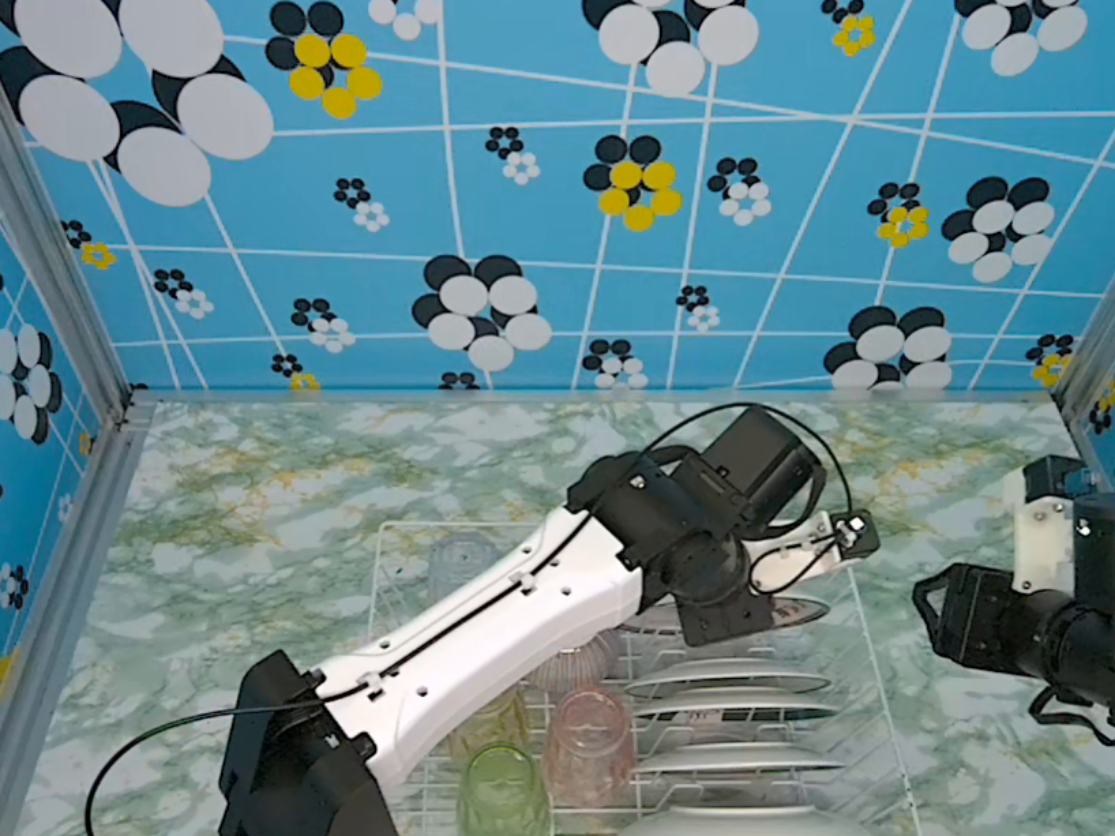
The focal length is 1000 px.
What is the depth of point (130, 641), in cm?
102.3
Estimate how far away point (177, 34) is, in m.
0.922
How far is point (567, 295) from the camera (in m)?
1.167
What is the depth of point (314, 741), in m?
0.557
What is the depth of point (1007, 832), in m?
0.889
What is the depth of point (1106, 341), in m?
1.162
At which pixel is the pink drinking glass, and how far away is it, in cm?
(578, 754), 82.2 cm
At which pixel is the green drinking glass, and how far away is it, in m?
(499, 823), 0.795 m
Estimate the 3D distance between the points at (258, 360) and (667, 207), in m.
0.522
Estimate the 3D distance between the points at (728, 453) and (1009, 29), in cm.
59.2
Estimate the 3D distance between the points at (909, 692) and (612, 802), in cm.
32.2
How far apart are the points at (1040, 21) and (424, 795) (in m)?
0.897
